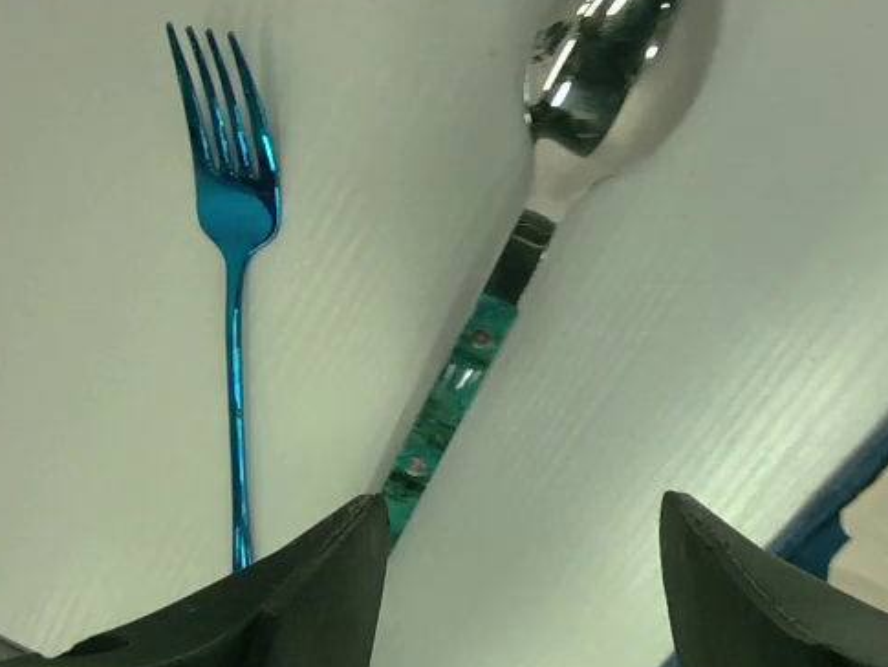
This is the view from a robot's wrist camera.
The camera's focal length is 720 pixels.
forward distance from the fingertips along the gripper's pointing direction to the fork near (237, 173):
9.5 centimetres.
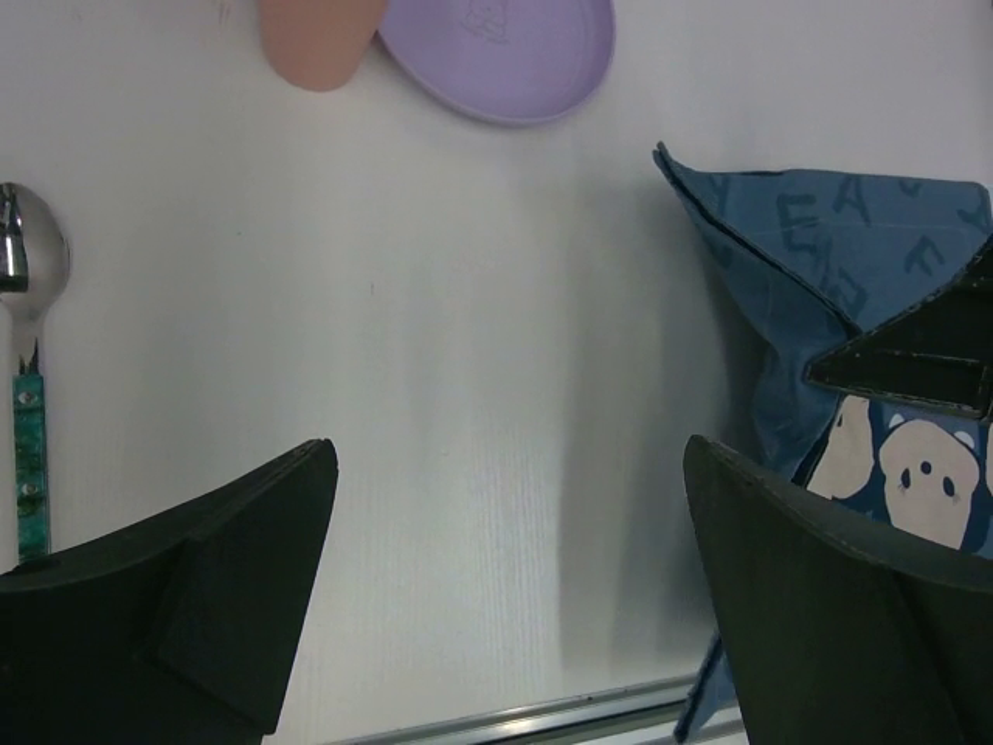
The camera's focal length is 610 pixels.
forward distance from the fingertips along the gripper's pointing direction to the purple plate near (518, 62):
39.5 centimetres.
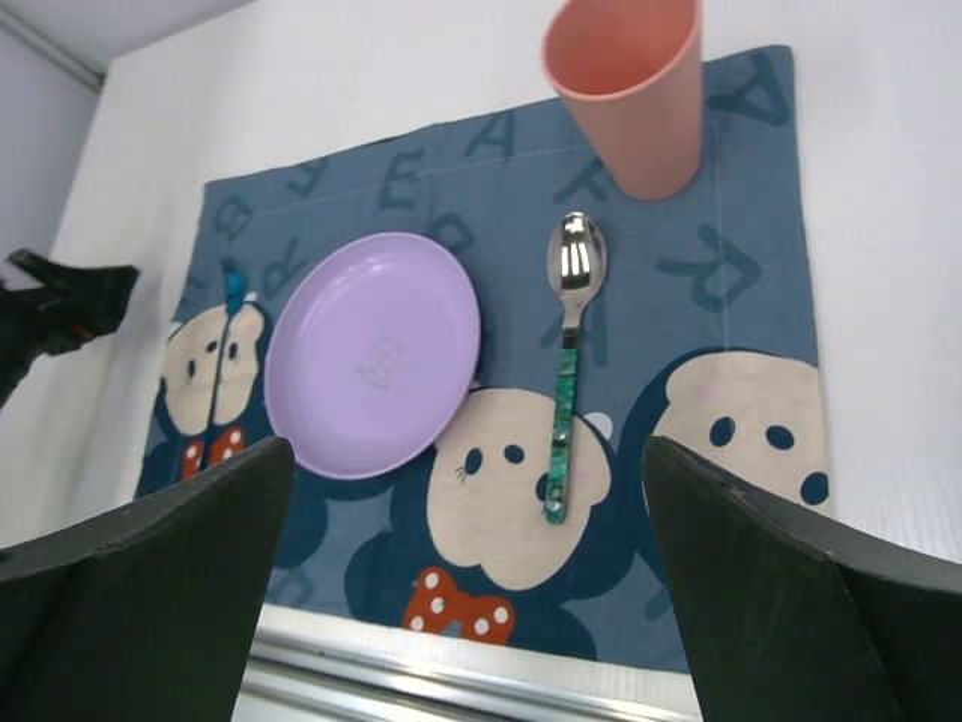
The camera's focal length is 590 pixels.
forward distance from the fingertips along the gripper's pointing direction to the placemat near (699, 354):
16.2 centimetres.
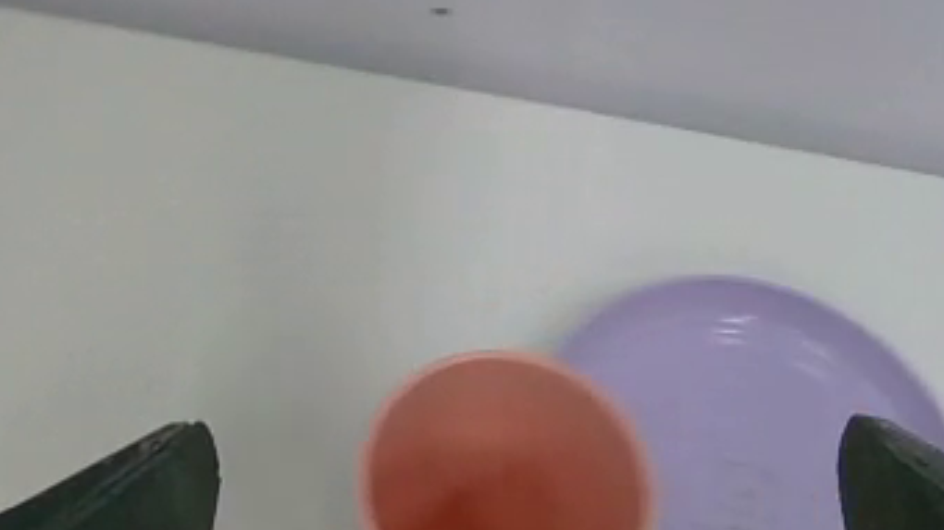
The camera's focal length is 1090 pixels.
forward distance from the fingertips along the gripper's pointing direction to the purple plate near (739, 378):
21.3 centimetres.
